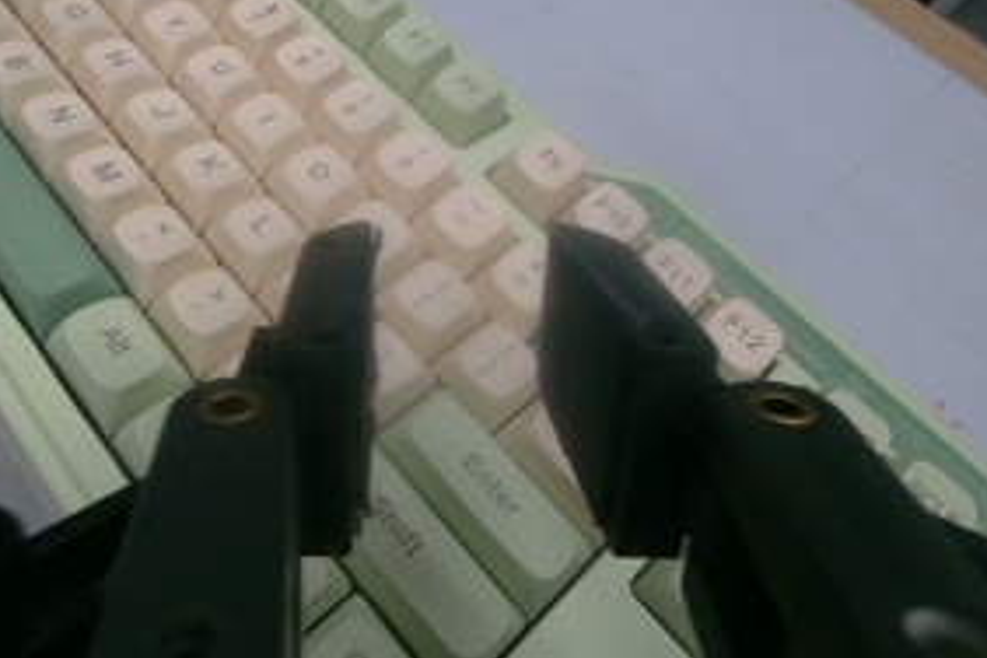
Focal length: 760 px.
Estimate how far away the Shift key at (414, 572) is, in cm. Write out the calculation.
True span ≈ 1.6 cm
Edges: (376, 605), (454, 540)
Span in the image = √((454 − 376)² + (605 − 540)²) = 102 px
Distance = focal length × true span / span in the image = 760 × 1.6 / 102 = 11.9 cm
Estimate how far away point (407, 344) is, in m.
0.152
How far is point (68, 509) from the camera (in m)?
0.121
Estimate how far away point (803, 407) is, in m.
0.070
